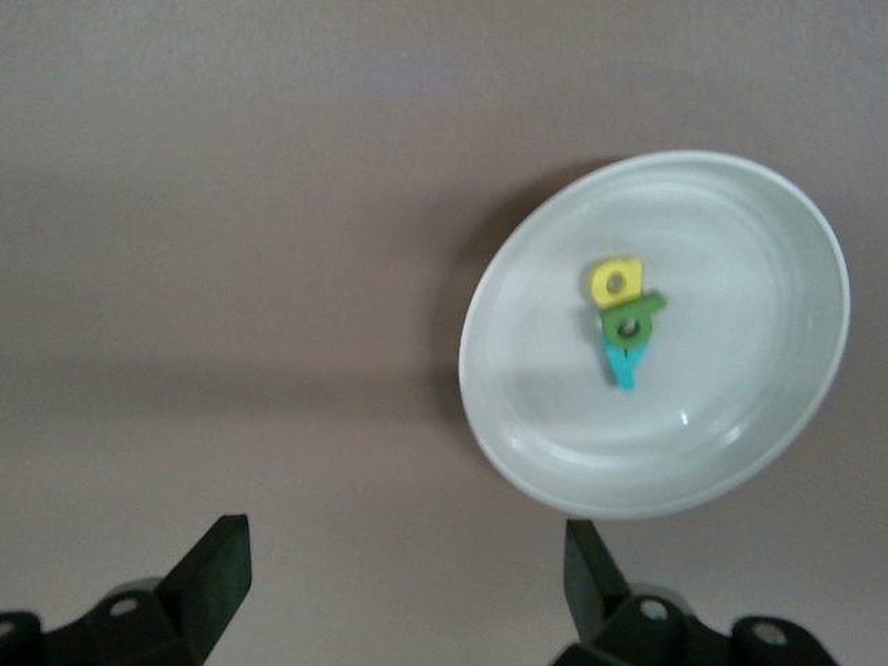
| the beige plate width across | 199 mm |
